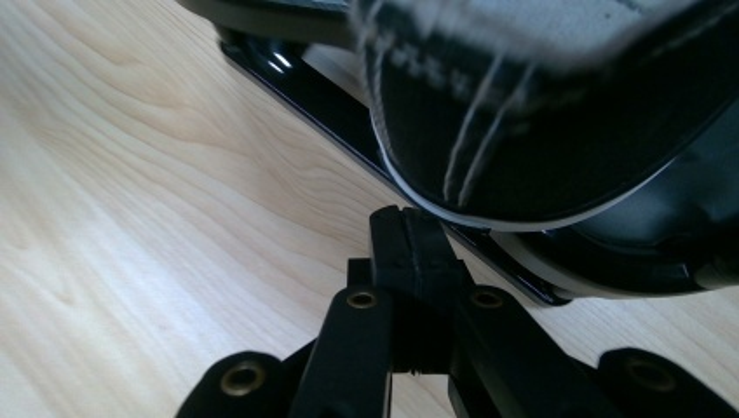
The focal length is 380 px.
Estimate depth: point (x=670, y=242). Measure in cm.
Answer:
Approximately 11.8 centimetres.
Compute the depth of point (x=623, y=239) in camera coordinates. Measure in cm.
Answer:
It's 12.1 centimetres away.
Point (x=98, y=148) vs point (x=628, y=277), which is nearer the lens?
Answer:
It looks like point (x=628, y=277) is nearer.
